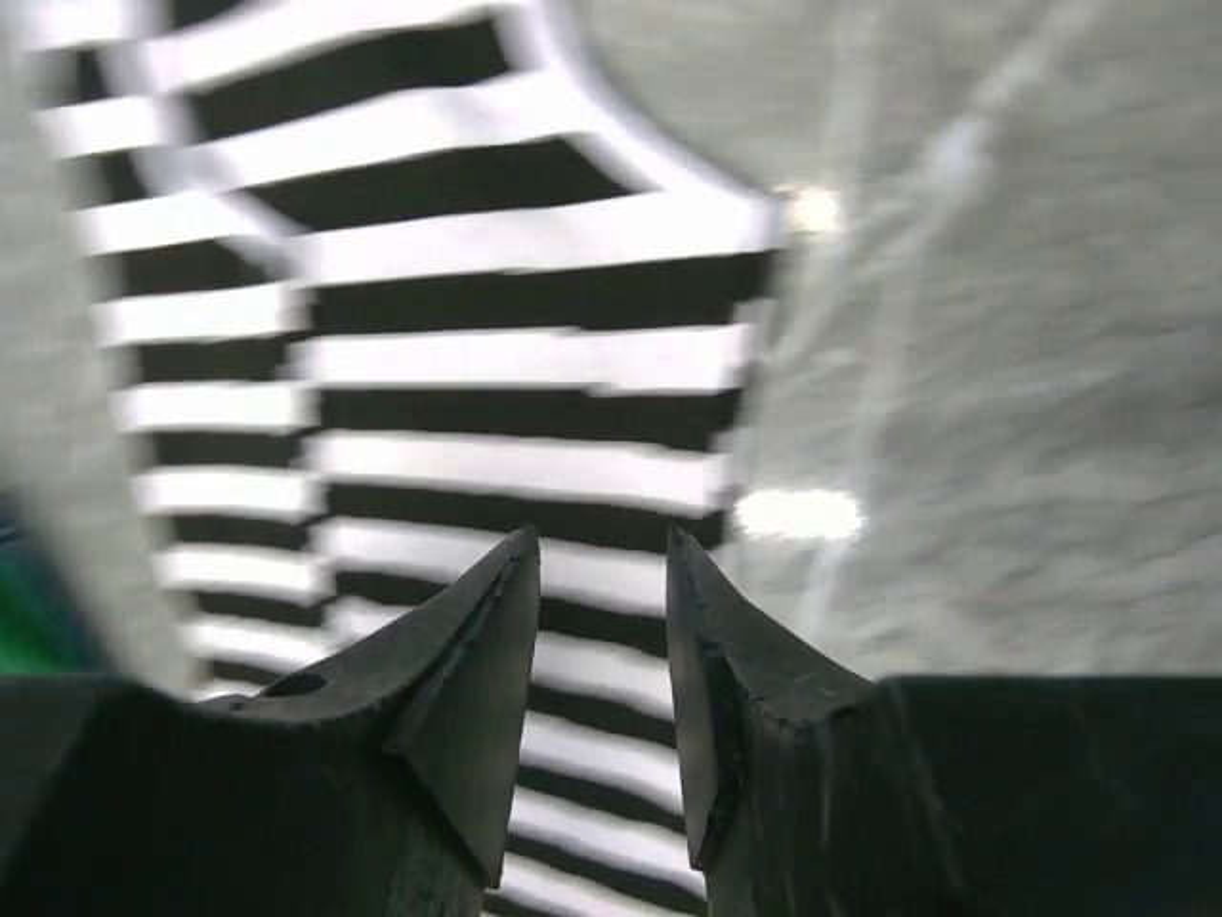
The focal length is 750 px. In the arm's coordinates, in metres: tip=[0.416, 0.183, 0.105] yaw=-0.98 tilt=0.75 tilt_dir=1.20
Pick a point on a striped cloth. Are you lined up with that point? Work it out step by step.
Striped cloth: at (426, 310)
Where the gripper would land if it went straight down: (745, 446)
Offset right in the picture ≈ -0.114 m
Offset up in the picture ≈ 0.036 m
Picture right, in the arm's axes = (cos(yaw), sin(yaw)) = (cos(-0.98), sin(-0.98)) = (0.557, -0.830)
Picture up, in the arm's axes = (-sin(yaw), cos(yaw)) = (0.830, 0.557)
Move = offset right × picture right + offset up × picture up = -0.114 × (0.557, -0.830) + 0.036 × (0.830, 0.557) = (-0.034, 0.115) m
New position = tip + move = (0.416, 0.183) + (-0.034, 0.115) = (0.382, 0.298) m
Length of the move = √((-0.034)² + 0.115²) = 0.120 m
Lined up (within 0.02 m)? 0.120 ≥ 0.02, so no
